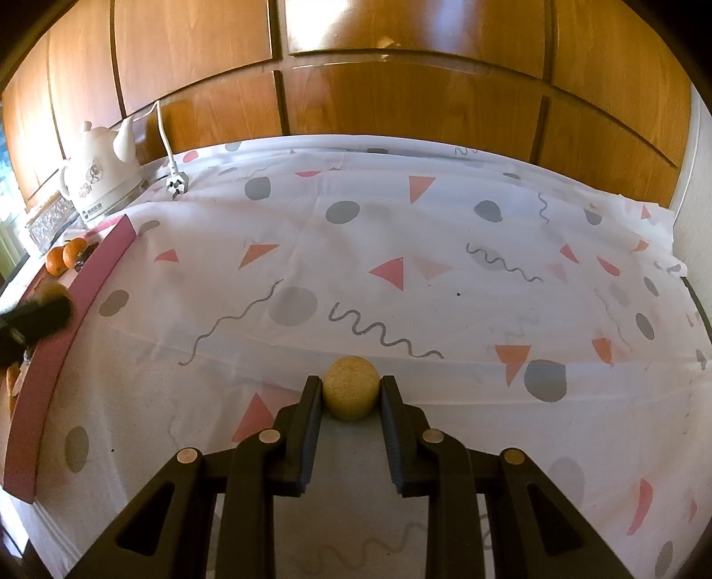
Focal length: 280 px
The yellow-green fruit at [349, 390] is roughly 2.4 centimetres across.
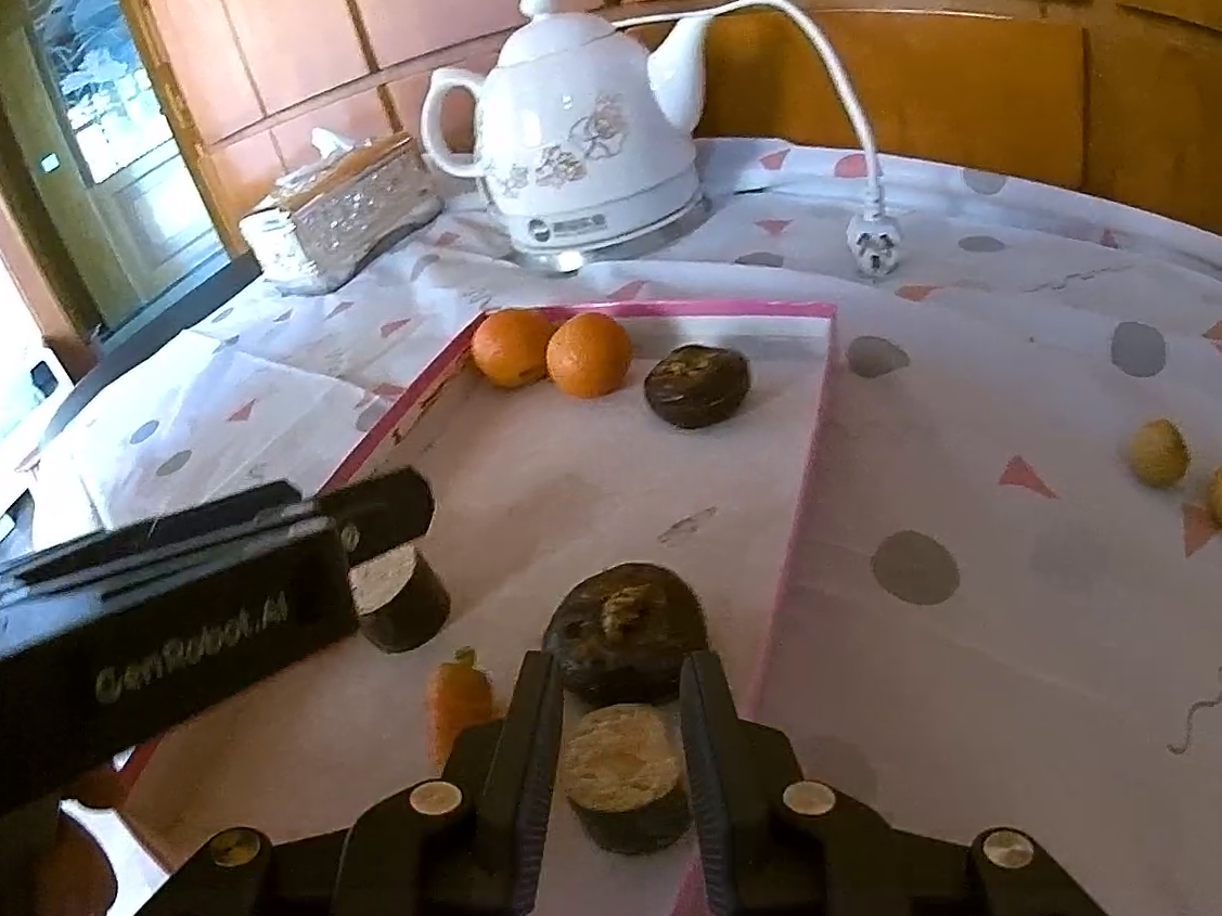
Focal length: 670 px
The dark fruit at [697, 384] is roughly 4.4 centimetres across.
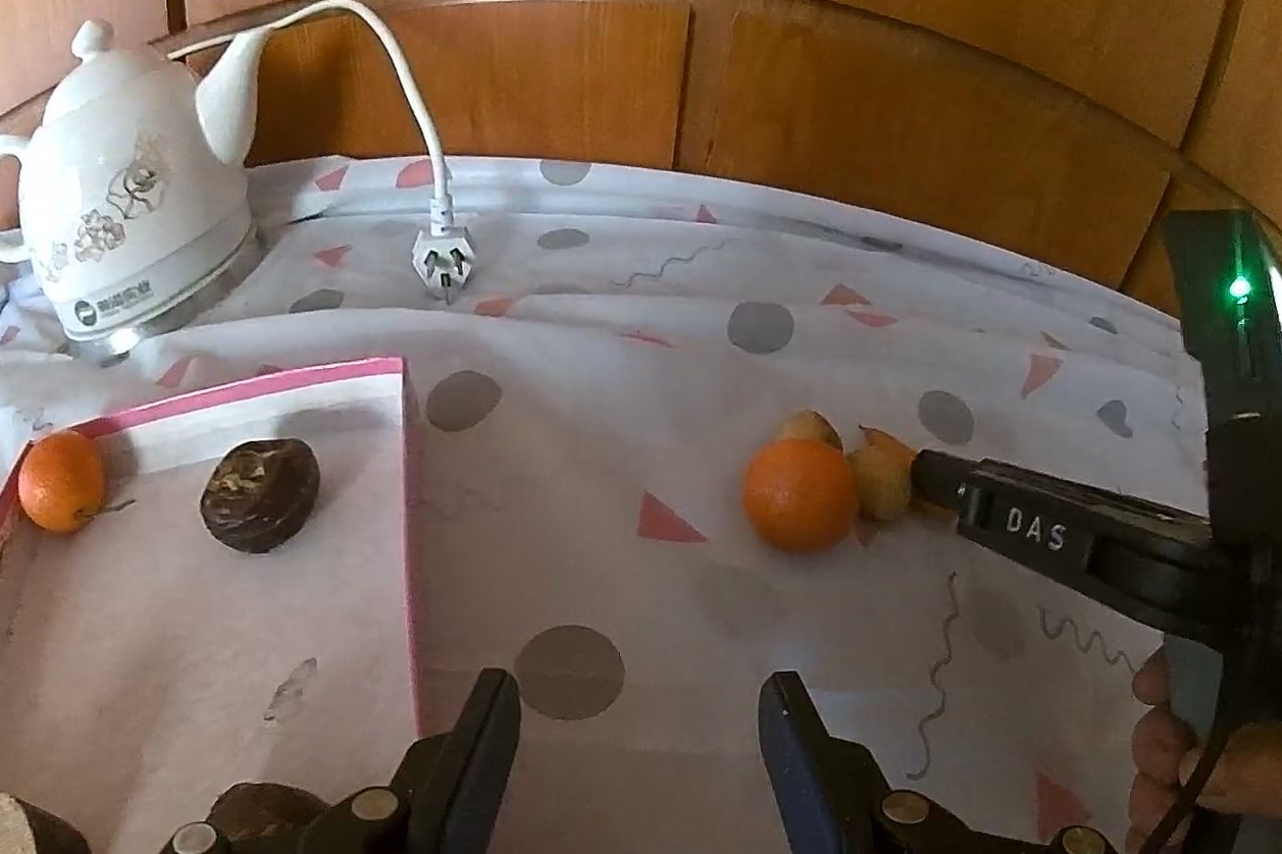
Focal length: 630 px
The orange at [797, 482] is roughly 3.7 centimetres across.
